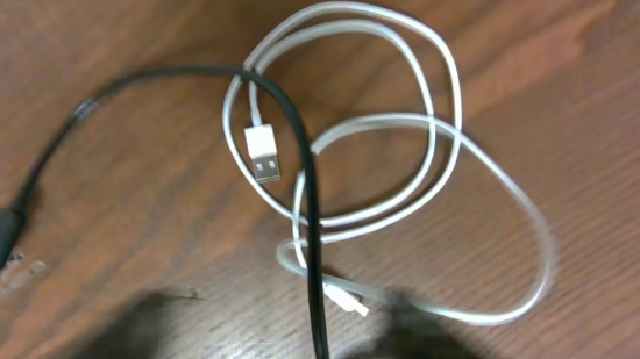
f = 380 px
Which one, up or down in the camera frame, makes the tool point straight at the USB plug at x=261, y=137?
[A] down
[B] up
=> B
In this picture, how far from the camera is the USB plug at x=261, y=137?
[A] 0.187 m
[B] 0.311 m
[C] 0.113 m
[D] 0.068 m
=> A
How far left or right of the fingertips is the USB plug at x=261, y=137?
=> 0.003 m to the left.
